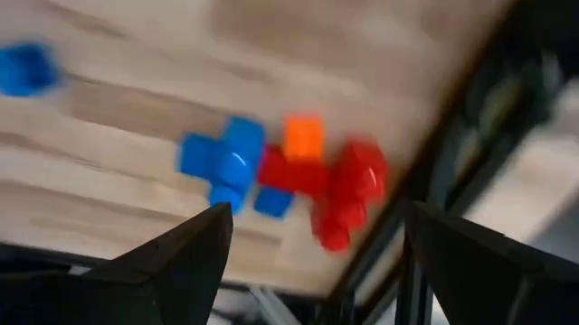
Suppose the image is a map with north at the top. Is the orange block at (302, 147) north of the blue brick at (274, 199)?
Yes
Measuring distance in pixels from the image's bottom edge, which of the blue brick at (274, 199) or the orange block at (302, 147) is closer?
The blue brick
